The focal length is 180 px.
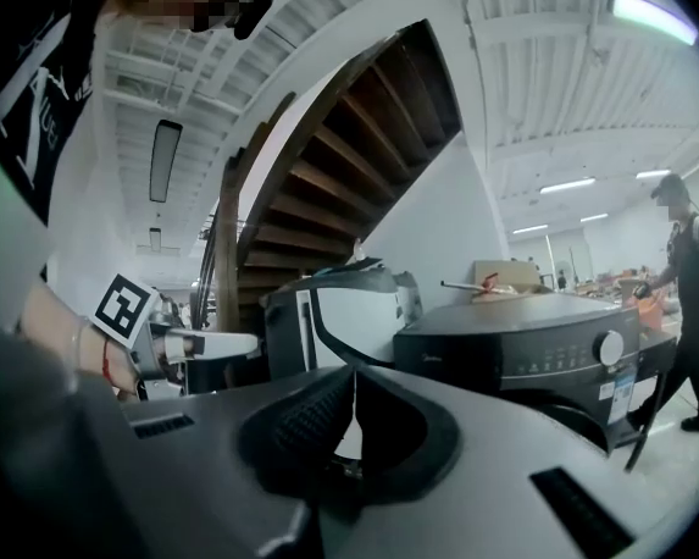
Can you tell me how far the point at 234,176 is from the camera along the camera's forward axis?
1.383m

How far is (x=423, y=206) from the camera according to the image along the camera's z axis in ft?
5.807

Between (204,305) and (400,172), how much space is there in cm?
276.3

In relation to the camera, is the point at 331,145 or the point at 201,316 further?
the point at 201,316

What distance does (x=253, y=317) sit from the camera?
1858mm

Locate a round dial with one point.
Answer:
(606,348)

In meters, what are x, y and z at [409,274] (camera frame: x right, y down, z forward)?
(0.517, -0.046, 1.541)

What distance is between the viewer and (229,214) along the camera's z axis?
4.571 ft

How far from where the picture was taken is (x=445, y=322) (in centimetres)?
48.9

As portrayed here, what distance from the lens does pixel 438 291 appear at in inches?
68.78

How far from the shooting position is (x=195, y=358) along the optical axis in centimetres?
15.1

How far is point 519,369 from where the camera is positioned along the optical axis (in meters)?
0.259

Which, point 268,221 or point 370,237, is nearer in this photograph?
point 268,221

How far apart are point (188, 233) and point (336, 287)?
149.04 inches

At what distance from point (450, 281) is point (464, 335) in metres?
1.545

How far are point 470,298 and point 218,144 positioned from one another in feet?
9.959

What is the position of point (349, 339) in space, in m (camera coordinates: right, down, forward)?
(-0.001, 0.236, 0.700)

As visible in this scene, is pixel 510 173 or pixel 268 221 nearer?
pixel 268 221
